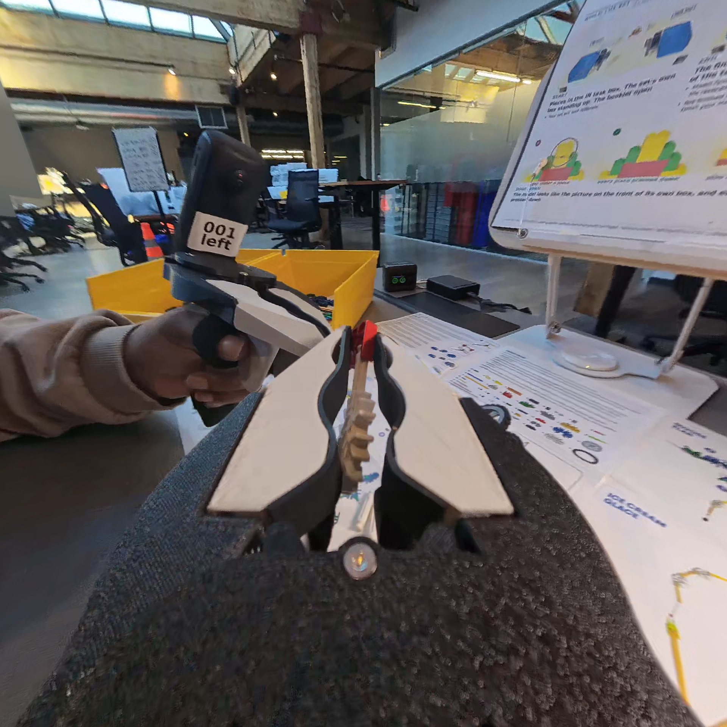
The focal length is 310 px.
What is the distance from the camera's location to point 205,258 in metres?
0.228

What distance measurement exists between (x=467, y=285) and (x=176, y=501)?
68.3 centimetres

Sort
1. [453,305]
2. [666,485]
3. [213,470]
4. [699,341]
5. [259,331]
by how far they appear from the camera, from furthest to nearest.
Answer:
[699,341], [453,305], [666,485], [259,331], [213,470]

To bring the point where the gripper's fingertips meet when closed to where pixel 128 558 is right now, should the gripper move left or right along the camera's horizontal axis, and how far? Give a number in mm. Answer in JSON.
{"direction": "left", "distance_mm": 42}

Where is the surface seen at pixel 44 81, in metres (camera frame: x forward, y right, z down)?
(4.814, -5.029, -4.455)

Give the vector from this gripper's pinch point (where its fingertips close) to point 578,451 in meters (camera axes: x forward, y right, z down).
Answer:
(0.128, 0.198, 0.095)

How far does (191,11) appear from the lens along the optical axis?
381.6 cm

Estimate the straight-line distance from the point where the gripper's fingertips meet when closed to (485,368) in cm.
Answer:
30.4

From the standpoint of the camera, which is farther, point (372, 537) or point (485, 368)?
point (485, 368)

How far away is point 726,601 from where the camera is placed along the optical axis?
0.179 meters

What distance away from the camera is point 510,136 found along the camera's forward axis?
12.317ft

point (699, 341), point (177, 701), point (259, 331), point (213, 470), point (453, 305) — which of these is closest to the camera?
point (177, 701)

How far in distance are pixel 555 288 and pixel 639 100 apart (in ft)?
0.654

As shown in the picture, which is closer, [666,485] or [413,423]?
[413,423]

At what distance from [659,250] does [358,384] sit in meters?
0.324

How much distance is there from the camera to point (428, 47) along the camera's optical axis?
4.285 meters

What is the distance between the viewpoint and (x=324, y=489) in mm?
70

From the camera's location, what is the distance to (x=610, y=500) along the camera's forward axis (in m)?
0.237

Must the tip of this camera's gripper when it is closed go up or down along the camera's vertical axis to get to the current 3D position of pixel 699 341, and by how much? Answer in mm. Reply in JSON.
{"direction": "up", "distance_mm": 98}

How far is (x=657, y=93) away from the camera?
0.294 meters

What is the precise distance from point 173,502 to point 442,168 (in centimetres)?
577.2

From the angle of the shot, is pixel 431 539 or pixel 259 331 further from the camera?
pixel 259 331

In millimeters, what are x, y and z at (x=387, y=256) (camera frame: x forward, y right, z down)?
(4478, 353, -1576)

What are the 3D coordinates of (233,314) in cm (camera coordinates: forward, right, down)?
(16.9, -7.2, -2.7)

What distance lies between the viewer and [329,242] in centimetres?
480.7

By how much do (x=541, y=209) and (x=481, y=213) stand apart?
16.395ft
